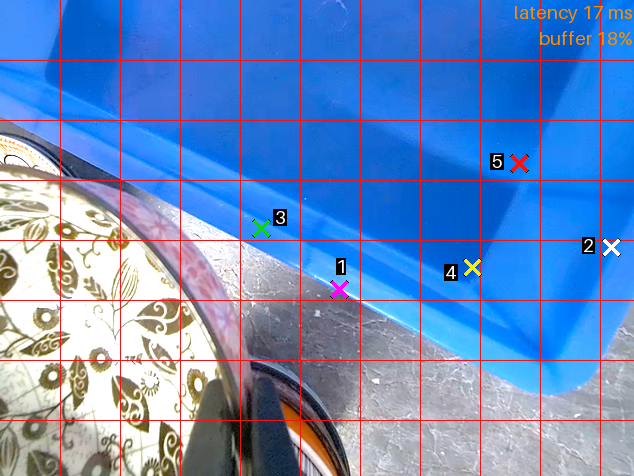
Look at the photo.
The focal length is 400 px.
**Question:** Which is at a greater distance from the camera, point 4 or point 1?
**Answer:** Point 4 is the farther one.

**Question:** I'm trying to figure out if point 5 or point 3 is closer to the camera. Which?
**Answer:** Point 3 is in front.

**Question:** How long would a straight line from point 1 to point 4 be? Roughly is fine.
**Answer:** The distance is about 12 centimetres.

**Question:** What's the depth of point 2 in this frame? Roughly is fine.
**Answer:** It's roughly 17 centimetres from the lens.

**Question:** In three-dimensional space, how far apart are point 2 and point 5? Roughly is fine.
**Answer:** My estimate is 9 centimetres.

